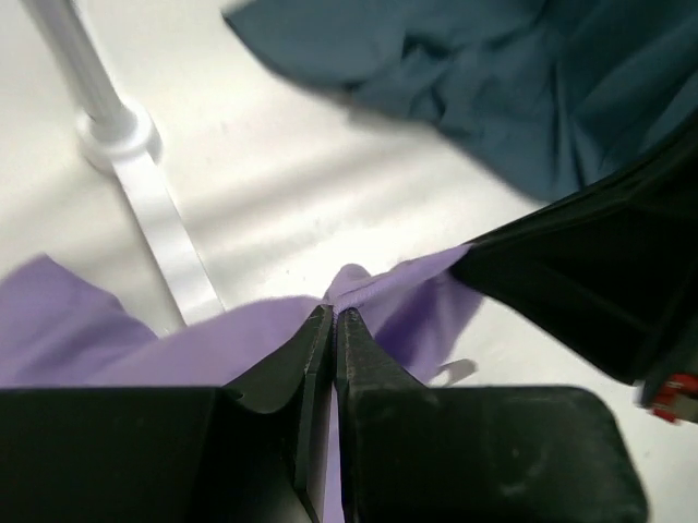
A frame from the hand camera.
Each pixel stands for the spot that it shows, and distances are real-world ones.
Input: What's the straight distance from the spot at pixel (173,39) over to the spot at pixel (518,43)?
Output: 34.1 cm
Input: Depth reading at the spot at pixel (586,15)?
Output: 39.3 cm
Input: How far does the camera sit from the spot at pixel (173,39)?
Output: 39.8 cm
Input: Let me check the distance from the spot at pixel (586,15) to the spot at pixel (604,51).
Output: 4.1 cm
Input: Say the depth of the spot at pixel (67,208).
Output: 33.6 cm
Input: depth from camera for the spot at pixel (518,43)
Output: 43.4 cm
